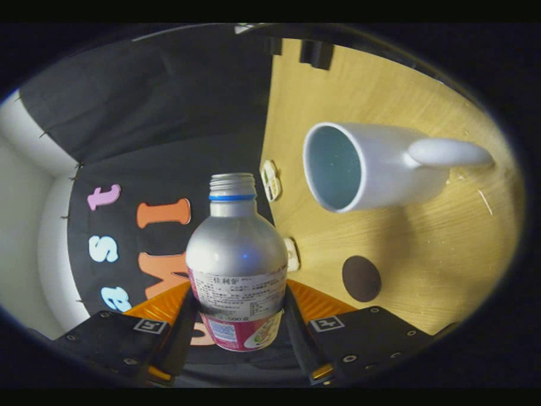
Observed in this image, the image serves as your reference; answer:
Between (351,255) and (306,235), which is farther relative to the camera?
(306,235)

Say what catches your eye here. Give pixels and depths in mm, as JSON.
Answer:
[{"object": "silver bottle", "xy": [237, 259], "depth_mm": 93}]

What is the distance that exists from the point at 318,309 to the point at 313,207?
33.1 cm

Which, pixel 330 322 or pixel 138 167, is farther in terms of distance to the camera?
pixel 138 167

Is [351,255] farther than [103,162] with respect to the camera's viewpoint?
No

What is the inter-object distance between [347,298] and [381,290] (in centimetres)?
11.5

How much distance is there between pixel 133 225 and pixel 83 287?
2.006ft

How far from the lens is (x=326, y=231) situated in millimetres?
370

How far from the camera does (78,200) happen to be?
2.612 ft

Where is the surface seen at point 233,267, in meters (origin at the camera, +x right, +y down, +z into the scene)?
(-0.017, 0.037, 0.092)

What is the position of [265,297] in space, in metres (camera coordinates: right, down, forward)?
(-0.001, 0.062, 0.100)

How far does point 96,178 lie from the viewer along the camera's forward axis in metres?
0.847

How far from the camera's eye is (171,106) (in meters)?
0.655

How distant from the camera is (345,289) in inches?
12.31

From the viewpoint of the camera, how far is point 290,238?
22.98 inches

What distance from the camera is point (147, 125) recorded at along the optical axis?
72.0cm

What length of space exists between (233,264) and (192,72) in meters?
0.756

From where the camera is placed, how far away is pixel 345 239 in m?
0.309
